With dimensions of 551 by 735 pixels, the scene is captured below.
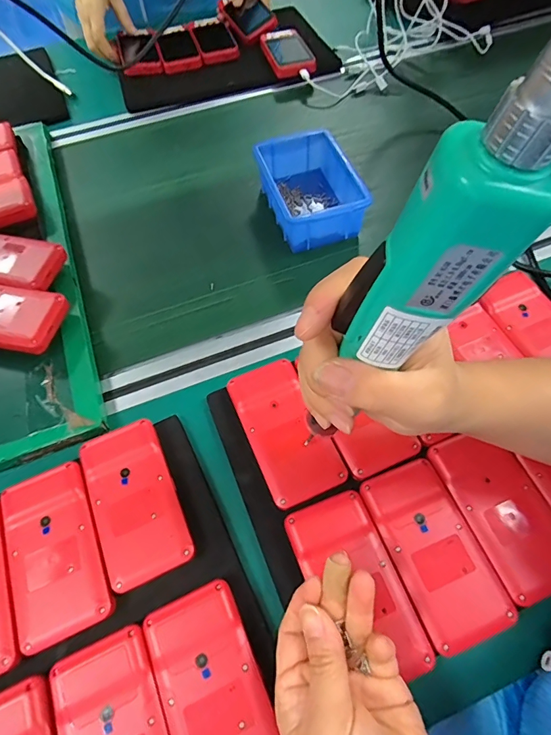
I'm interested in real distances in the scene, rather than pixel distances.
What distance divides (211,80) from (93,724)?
2.669ft

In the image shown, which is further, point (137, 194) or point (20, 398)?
point (137, 194)

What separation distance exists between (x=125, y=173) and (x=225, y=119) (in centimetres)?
18.5

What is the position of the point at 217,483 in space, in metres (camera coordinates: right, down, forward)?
(-0.048, 0.097, 0.345)

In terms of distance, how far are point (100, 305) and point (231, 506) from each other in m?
0.27

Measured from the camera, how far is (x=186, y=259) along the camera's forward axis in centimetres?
48.6

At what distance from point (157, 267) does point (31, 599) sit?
343mm

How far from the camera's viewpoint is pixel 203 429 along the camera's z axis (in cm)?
37.1

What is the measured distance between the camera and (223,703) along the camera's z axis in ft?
0.85

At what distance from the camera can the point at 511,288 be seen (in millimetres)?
407

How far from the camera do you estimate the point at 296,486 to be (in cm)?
32.2

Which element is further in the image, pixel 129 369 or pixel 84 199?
pixel 84 199

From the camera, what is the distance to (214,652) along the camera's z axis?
10.66 inches

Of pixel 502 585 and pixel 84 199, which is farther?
pixel 84 199

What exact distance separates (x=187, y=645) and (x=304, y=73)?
0.76 m

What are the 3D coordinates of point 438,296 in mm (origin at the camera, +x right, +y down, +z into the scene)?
(52, -23, 132)

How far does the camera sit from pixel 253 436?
34.3 cm

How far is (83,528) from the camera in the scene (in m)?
0.31

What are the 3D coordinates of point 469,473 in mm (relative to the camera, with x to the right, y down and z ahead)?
(152, 83, 323)

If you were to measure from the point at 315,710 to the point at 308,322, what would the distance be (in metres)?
0.20

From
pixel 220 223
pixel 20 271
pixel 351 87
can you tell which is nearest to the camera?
pixel 20 271

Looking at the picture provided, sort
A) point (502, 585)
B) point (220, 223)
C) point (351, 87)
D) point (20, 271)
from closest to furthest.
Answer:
point (502, 585)
point (20, 271)
point (220, 223)
point (351, 87)

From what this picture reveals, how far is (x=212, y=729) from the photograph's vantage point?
0.829 ft
